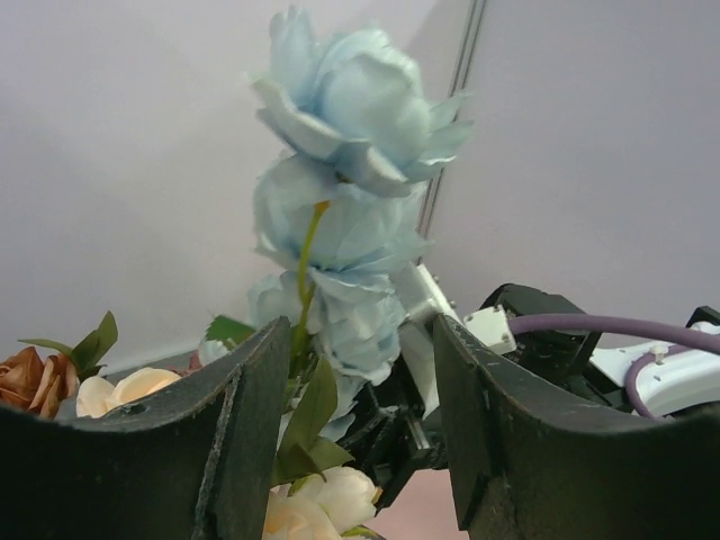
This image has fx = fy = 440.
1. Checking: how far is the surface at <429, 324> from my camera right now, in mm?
206mm
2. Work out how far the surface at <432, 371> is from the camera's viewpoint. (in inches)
8.9in
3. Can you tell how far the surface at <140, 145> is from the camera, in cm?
70.2cm
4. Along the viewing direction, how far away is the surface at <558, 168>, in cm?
92.4cm
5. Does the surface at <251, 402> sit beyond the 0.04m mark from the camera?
yes
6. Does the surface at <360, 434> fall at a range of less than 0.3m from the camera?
yes
